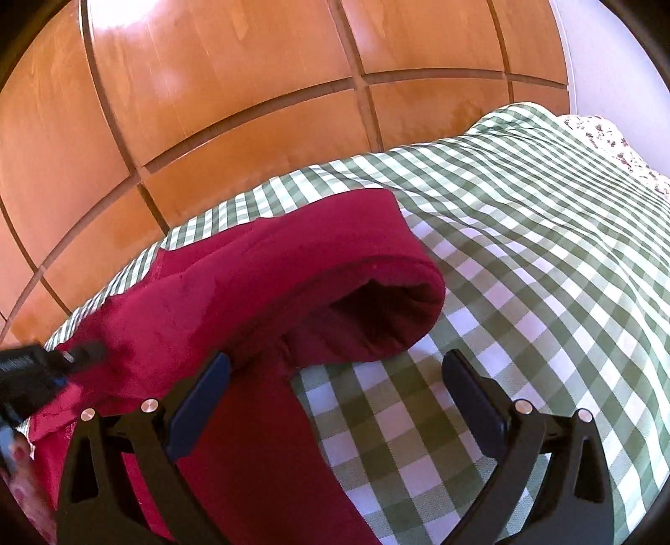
what is distance of pixel <472, 212> to the camera
(in centimetres)
21.5 cm.

Tell me how far into the scene pixel <406, 110> sits, measured from the camera. (in centimetres)
37.2 cm.

Given 7 cm, is pixel <232, 365> nearer the camera than that? Yes or no?
No.

If I'm looking through this camera, how far away is pixel <161, 144> (centimetres)?
28.8 cm.

